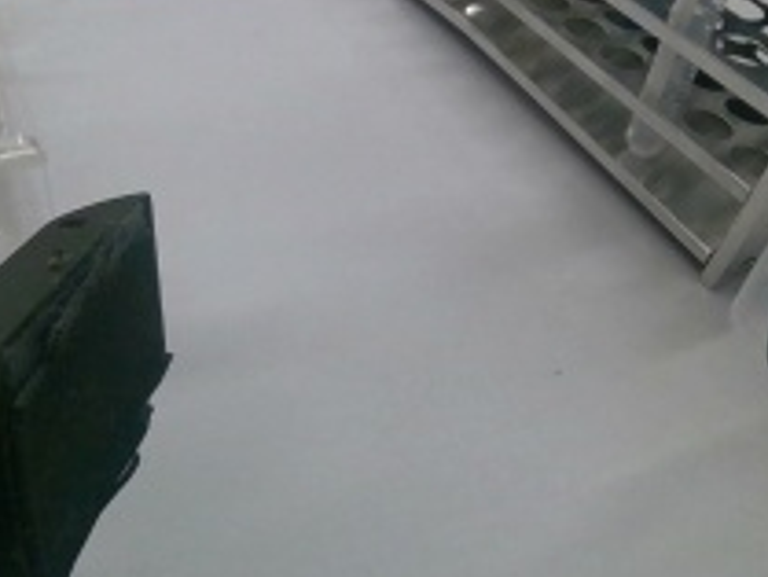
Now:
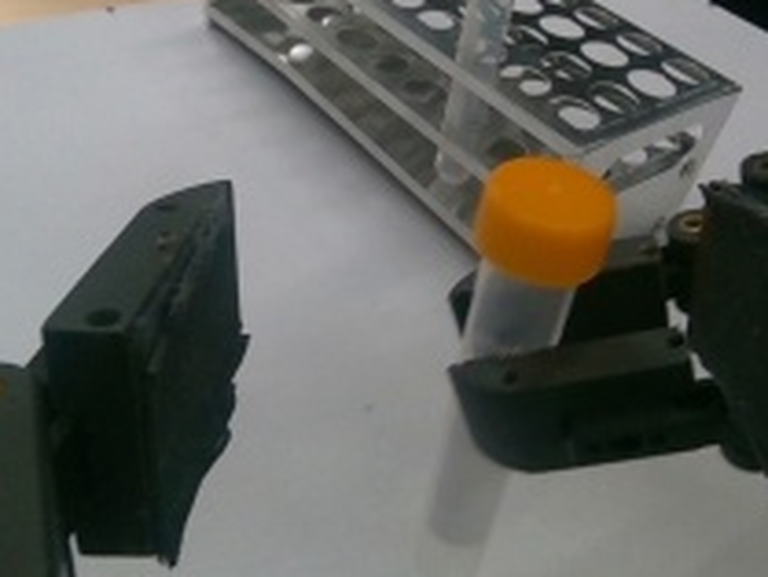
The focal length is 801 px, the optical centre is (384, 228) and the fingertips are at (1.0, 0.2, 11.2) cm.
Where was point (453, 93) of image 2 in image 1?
[658, 60]
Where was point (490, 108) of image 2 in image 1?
[701, 77]
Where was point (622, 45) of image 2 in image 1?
out of view
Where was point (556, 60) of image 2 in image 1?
out of view
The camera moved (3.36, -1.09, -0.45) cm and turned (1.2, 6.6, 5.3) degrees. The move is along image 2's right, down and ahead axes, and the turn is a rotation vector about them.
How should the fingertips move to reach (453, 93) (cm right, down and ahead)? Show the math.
Same point in image 1: (658, 60)
Lens distortion: small
With the camera's turn undone = (658, 60) rotated by (-1.2, -6.6, -5.3) degrees = (542, 63)
Shift in x = 542 - 453 = 89 px
Pixels from centre = 542 - 384 = 158 px
Depth = (focal length · move right - pixels from centre · move ahead) / shift = (801 · 3.36 - 158 · (-0.45)) / 89 = (2691.36 - (-71.1)) / 89 = 2762.46 / 89 = 31.0 cm
Right of the camera = (x - centre x) · depth / focal length = (453 - 384) · 31.0 / 801 = 2.7 cm
Down from the camera = (y - centre y) · depth / focal length = (93 - 228) · 31.0 / 801 = -5.2 cm
Offset = (right, down, depth) - fingertips = (2.7, -5.2, 31.0) - (1.0, 0.2, 11.2) = (1.7, -5.4, 19.8) cm
Between the fingers? no
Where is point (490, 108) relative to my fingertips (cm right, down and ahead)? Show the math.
Same point in image 1: (701, 77)
Lens distortion: small
With the camera's turn undone = (701, 77) rotated by (-1.2, -6.6, -5.3) degrees = (584, 76)
Shift in x = 584 - 490 = 94 px
Pixels from centre = 584 - 384 = 200 px
Depth = (focal length · move right - pixels from centre · move ahead) / shift = (801 · 3.36 - 200 · (-0.45)) / 94 = (2691.36 - (-90)) / 94 = 2781.36 / 94 = 29.6 cm
Right of the camera = (x - centre x) · depth / focal length = (490 - 384) · 29.6 / 801 = 3.9 cm
Down from the camera = (y - centre y) · depth / focal length = (108 - 228) · 29.6 / 801 = -4.4 cm
Offset = (right, down, depth) - fingertips = (3.9, -4.4, 29.6) - (1.0, 0.2, 11.2) = (2.9, -4.6, 18.4) cm
Between the fingers? no
